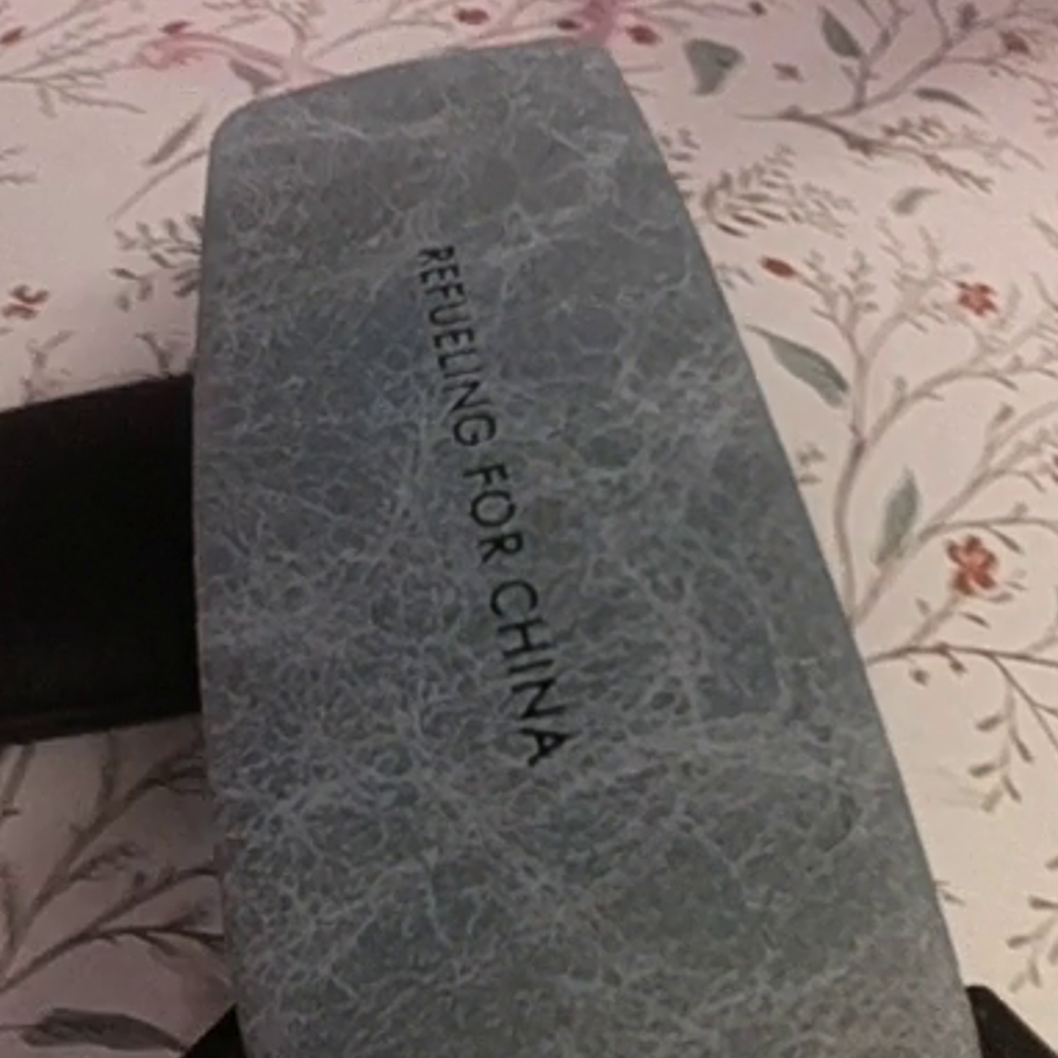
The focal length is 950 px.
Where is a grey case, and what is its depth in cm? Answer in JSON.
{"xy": [596, 959], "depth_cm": 7.9}
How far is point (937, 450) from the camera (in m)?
0.229
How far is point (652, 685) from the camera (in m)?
0.091
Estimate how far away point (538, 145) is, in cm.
12.3
